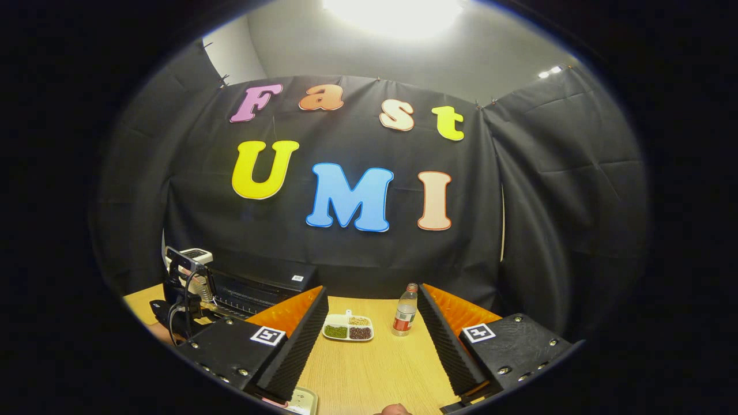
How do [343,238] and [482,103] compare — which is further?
[482,103]

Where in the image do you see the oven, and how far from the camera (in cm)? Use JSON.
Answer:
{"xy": [259, 287], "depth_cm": 39.6}

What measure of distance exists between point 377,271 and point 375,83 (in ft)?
3.813

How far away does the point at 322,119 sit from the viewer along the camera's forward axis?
0.776m

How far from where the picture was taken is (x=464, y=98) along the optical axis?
0.968m

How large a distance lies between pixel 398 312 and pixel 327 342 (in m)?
0.236

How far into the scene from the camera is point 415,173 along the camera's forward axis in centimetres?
80.5

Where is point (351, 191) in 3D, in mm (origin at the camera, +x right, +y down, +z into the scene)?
(-79, -95, 755)

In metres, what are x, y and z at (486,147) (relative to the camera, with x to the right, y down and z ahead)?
(0.679, -0.425, 0.866)

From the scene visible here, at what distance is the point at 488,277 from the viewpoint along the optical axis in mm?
767

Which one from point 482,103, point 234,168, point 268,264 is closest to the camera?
point 268,264

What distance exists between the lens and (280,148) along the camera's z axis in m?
0.737

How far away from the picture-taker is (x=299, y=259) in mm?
714

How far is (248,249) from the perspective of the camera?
691mm

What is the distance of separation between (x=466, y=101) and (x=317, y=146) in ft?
3.493

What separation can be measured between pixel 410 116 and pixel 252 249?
3.545 feet

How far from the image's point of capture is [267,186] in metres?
0.717

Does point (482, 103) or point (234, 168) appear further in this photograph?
point (482, 103)
